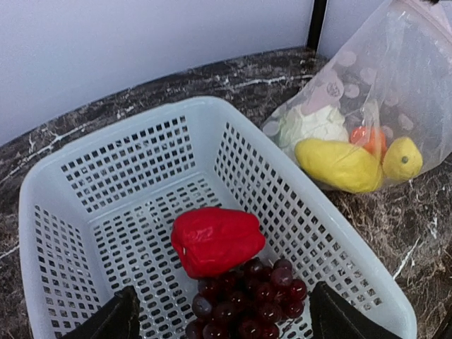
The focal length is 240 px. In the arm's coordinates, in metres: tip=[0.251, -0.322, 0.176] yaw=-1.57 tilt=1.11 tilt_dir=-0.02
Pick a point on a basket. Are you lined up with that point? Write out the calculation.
Basket: at (102, 200)
Where the gripper would land, going straight down: (220, 318)
Gap right in the image ~ -0.152 m
Gap up in the image ~ 0.137 m
Image right, in the arm's axes = (cos(yaw), sin(yaw)) = (cos(-1.57), sin(-1.57)) = (0.001, -1.000)
Image up, in the arm's axes = (-sin(yaw), cos(yaw)) = (1.000, 0.001)
Move = gap right * image right + gap up * image up = -0.152 * (0.001, -1.000) + 0.137 * (1.000, 0.001) = (0.137, 0.152) m
Goal = tip + move = (0.251, -0.322) + (0.137, 0.152) = (0.388, -0.170) m
Distance to move = sqrt(0.137**2 + 0.152**2) = 0.205 m
Lined up (within 0.02 m)? 0.205 >= 0.02, so no
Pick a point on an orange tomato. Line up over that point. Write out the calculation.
Orange tomato: at (360, 135)
Where the gripper would land, going straight down: (220, 318)
Gap right in the image ~ 0.149 m
Gap up in the image ~ 0.156 m
Image right, in the arm's axes = (cos(yaw), sin(yaw)) = (cos(-1.57), sin(-1.57)) = (0.001, -1.000)
Image up, in the arm's axes = (-sin(yaw), cos(yaw)) = (1.000, 0.001)
Move = gap right * image right + gap up * image up = 0.149 * (0.001, -1.000) + 0.156 * (1.000, 0.001) = (0.156, -0.149) m
Goal = tip + move = (0.251, -0.322) + (0.156, -0.149) = (0.407, -0.471) m
Distance to move = sqrt(0.156**2 + (-0.149)**2) = 0.216 m
Lined up before moving (within 0.02 m)? 0.216 >= 0.02, so no
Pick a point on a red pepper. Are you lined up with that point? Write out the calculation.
Red pepper: at (214, 239)
Where the gripper would land, going straight down: (220, 318)
Gap right in the image ~ -0.005 m
Gap up in the image ~ 0.071 m
Image right, in the arm's axes = (cos(yaw), sin(yaw)) = (cos(-1.57), sin(-1.57)) = (0.001, -1.000)
Image up, in the arm's axes = (-sin(yaw), cos(yaw)) = (1.000, 0.001)
Move = gap right * image right + gap up * image up = -0.005 * (0.001, -1.000) + 0.071 * (1.000, 0.001) = (0.071, 0.005) m
Goal = tip + move = (0.251, -0.322) + (0.071, 0.005) = (0.322, -0.317) m
Distance to move = sqrt(0.071**2 + 0.005**2) = 0.071 m
Lined up (within 0.02 m)? 0.071 >= 0.02, so no
